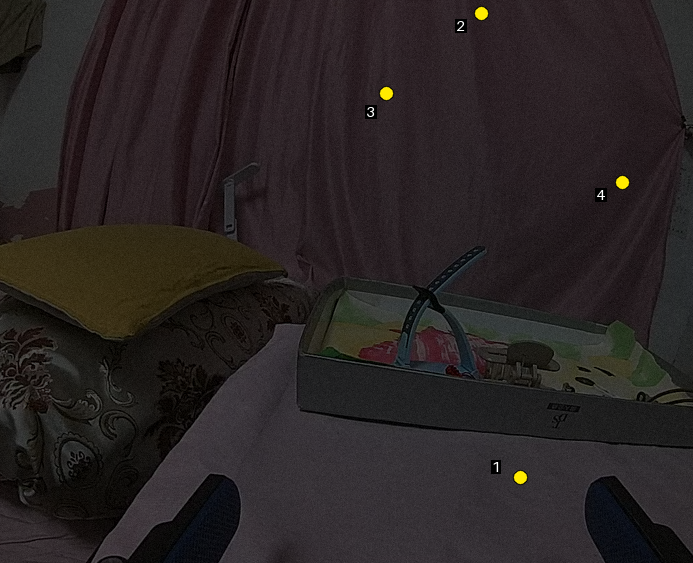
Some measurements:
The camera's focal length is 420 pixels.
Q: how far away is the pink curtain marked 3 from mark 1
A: Approximately 132.6 cm
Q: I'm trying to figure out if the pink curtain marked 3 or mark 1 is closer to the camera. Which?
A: Mark 1
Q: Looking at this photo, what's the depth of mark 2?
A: Approximately 115.5 cm
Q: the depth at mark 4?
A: Approximately 117.9 cm
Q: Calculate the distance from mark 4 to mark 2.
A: Approximately 75.1 cm
